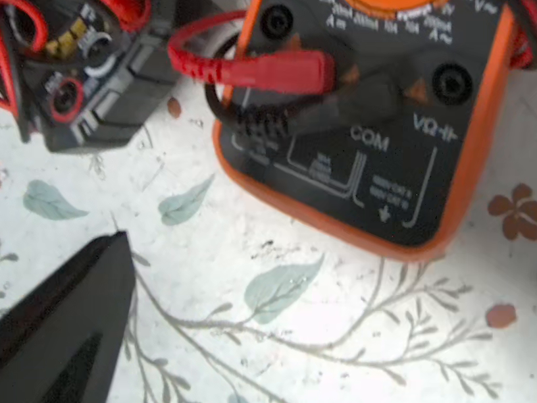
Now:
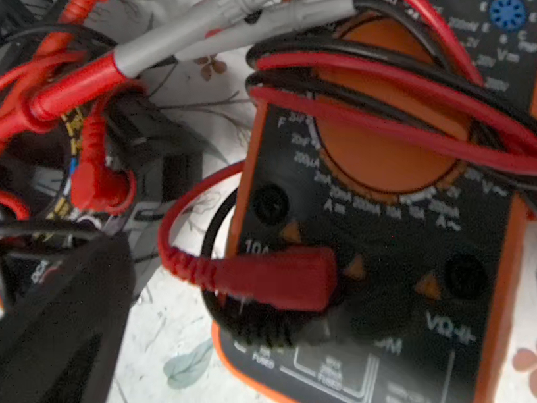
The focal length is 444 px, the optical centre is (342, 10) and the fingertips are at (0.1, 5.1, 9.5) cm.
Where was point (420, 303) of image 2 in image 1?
[409, 105]
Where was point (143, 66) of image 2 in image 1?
out of view
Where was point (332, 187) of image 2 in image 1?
[335, 5]
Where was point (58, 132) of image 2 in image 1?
out of view
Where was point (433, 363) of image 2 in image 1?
[416, 158]
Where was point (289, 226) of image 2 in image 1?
[292, 39]
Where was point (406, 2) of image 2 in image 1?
out of view
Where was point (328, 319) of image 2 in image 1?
[323, 106]
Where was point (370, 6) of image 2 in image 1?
out of view
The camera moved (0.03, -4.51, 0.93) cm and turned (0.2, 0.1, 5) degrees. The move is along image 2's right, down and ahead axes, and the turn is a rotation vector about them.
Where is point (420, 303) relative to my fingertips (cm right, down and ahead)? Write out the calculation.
In image 1: (409, 105)
Lens distortion: small
Corrected for the turn = (409, 105) rotated by (-0.2, -0.1, -5) degrees = (416, 100)
Shift in y = 100 - 303 = -203 px
Pixels from centre = 100 - 10 = 90 px
Depth = (focal length * move down - pixels from centre * move ahead) / shift = (444 * (-4.51) - 90 * 0.93) / (-203) = (-2002.44 - 83.7) / (-203) = -2086.14 / (-203) = 10.3 cm
Right of the camera: about 1.8 cm
Down from the camera: about 6.4 cm
From the fingertips = (right, down, depth) - fingertips = (1.8, 6.4, 10.3) - (0.1, 5.1, 9.5) = (1.7, 1.3, 0.8) cm
Between the fingers? maybe
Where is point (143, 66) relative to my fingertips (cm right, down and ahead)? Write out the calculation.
In image 1: out of view, so can't triangulate
Estimated depth: about 13.4 cm
Right of the camera = (x - centre x) * depth / focal length = (143 - 342) * 13.4 / 444 = -6.0 cm
Down from the camera = (y - centre y) * depth / focal length = (66 - 10) * 13.4 / 444 = 1.7 cm
From the fingertips = (right, down, depth) - fingertips = (-6.0, 1.7, 13.4) - (0.1, 5.1, 9.5) = (-6.1, -3.4, 3.9) cm
Between the fingers? no
